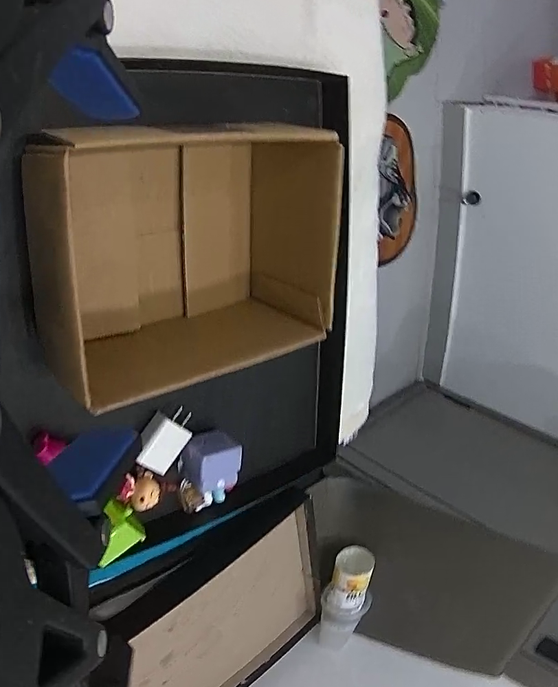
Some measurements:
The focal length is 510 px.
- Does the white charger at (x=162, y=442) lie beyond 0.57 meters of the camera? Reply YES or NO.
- NO
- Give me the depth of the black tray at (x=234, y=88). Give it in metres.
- 0.385 meters
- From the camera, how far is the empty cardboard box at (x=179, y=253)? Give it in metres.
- 0.402 meters
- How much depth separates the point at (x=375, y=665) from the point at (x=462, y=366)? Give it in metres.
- 0.788 meters
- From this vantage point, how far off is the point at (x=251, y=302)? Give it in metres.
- 0.451 meters
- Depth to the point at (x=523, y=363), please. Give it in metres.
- 1.457 meters
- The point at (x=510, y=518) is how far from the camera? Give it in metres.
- 1.184 meters
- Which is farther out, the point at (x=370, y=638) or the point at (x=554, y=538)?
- The point at (x=554, y=538)
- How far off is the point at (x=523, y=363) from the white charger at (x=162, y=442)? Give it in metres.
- 1.327 meters
